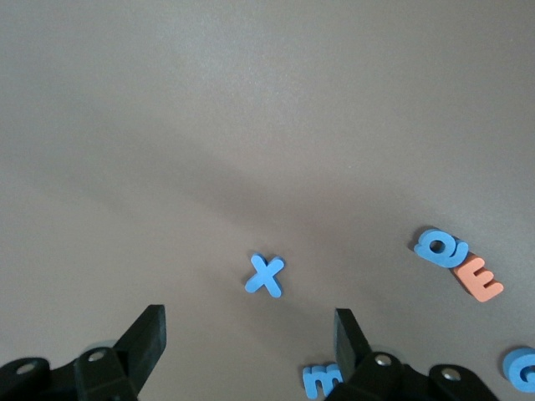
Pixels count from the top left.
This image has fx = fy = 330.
Approach-axis distance from fingertips to the orange letter, please. -> 7.1 cm
Sideways distance, fingertips to the orange letter? -> 16.3 cm to the right
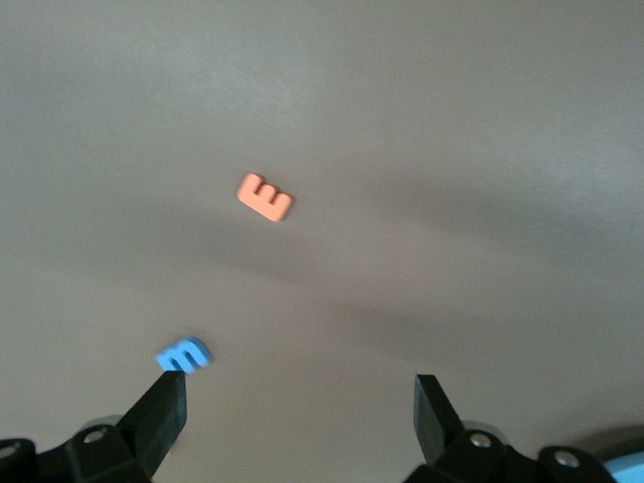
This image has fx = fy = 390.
Approach-axis distance from fingertips to the orange letter, please. -> 10.0 cm
Sideways distance, fingertips to the orange letter? -> 3.3 cm to the left
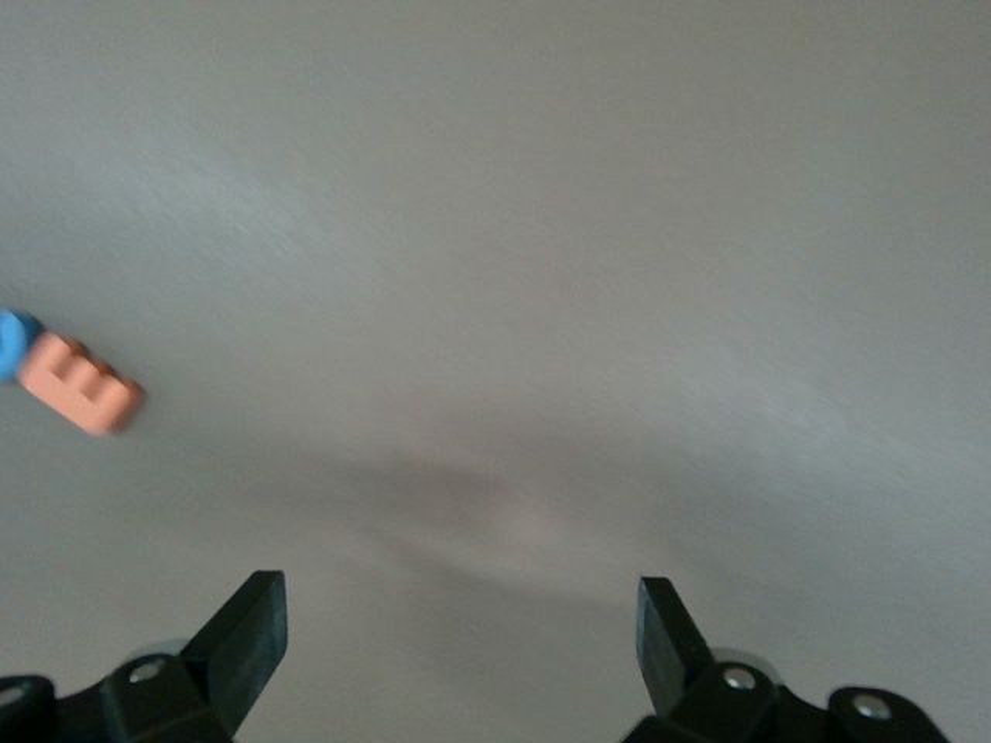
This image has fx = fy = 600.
Approach-axis distance from fingertips to the orange letter at <78, 386>, please. -> 3.7 cm
Sideways distance, fingertips to the blue foam letter at <19, 328>? -> 14.7 cm to the left
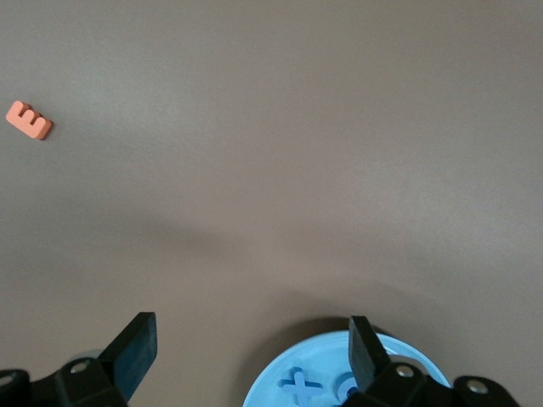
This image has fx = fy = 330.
Approach-axis distance from fingertips to the orange letter, please. -> 12.9 cm
Sideways distance, fingertips to the blue plate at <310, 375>? -> 4.4 cm to the right
